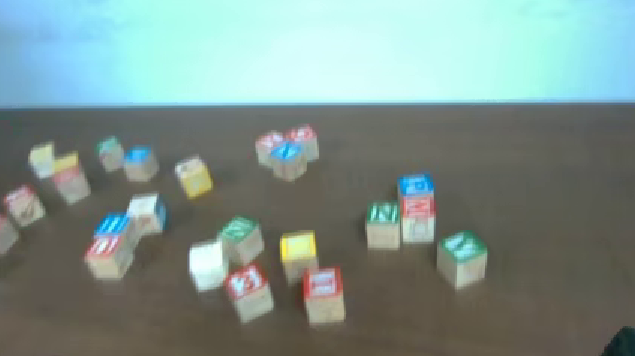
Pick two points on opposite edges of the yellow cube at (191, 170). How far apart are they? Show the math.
Real size ≈ 4.4 cm
Opposite edges: (186, 158), (201, 193)
Size in the image = √((201 − 186)² + (193 − 158)²) = 38 px
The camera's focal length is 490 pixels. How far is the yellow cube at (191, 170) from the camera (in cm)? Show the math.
Distance = focal length × real size ÷ size in the image = 490 × 4.4 ÷ 38 = 56.7 cm
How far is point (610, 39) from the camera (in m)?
0.565
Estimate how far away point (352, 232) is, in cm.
48.5
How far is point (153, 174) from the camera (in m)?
0.626
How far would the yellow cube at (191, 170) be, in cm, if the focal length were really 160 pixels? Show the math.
Distance = focal length × real size ÷ size in the image = 160 × 4.4 ÷ 38 = 18.5 cm
